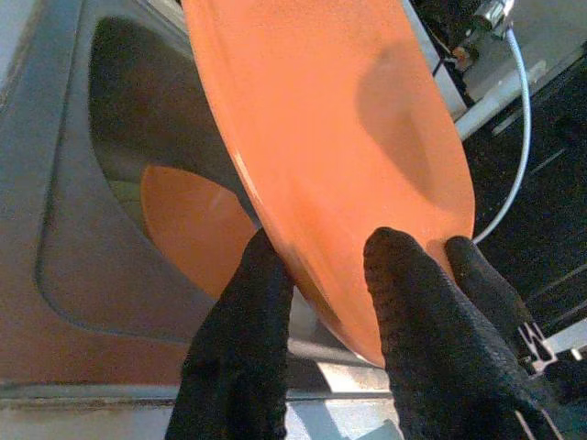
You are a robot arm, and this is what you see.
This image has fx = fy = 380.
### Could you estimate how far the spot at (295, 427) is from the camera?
16.4 cm

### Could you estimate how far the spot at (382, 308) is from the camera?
8.1 cm

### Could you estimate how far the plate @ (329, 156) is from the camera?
15.3 cm

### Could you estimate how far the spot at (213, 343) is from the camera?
6.4 cm

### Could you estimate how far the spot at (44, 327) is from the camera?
10.8 cm

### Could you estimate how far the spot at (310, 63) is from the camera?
15.9 cm

